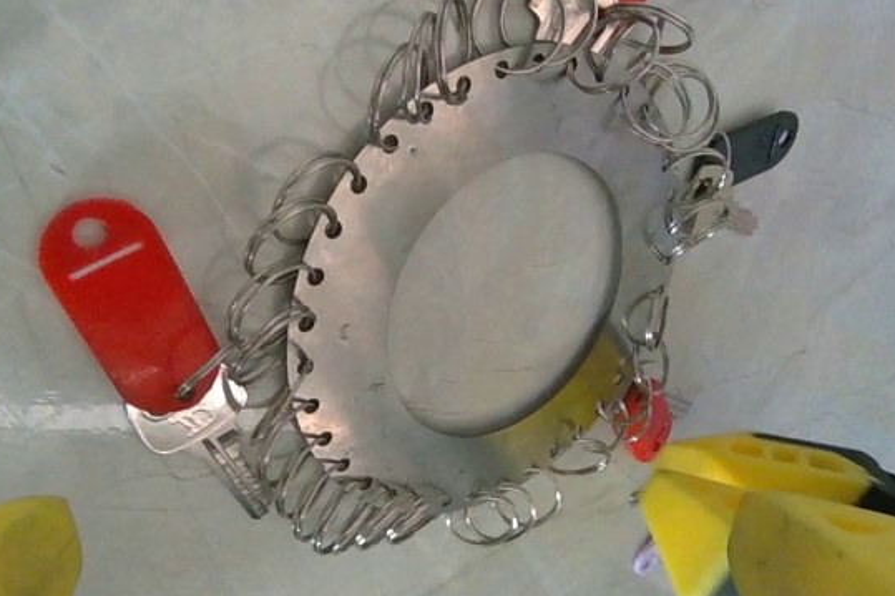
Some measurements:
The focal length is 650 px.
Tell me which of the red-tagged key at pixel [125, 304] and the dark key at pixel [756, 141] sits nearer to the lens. the red-tagged key
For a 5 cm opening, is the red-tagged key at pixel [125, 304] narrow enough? yes
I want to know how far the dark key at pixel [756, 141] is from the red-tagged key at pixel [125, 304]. 20.6 cm
